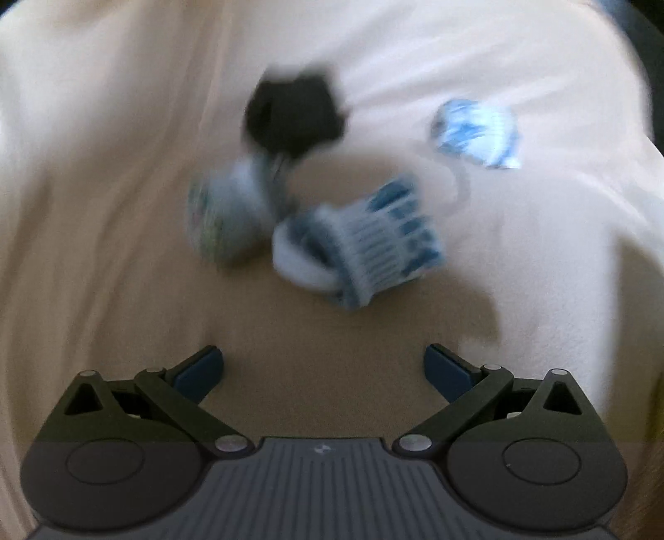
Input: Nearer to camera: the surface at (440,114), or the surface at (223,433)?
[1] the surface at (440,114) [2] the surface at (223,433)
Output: [2]
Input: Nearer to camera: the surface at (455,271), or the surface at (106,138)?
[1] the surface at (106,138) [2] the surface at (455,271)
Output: [2]
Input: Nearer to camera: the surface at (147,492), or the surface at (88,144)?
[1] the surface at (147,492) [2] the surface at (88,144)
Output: [1]
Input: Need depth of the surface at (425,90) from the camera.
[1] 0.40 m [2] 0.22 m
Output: [2]
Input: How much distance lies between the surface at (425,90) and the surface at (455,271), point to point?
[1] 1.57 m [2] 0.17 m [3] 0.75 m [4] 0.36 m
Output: [2]
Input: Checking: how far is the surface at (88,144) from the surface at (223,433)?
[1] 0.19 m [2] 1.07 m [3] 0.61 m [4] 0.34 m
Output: [4]
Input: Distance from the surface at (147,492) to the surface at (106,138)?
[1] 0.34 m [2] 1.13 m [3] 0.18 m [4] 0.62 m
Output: [1]
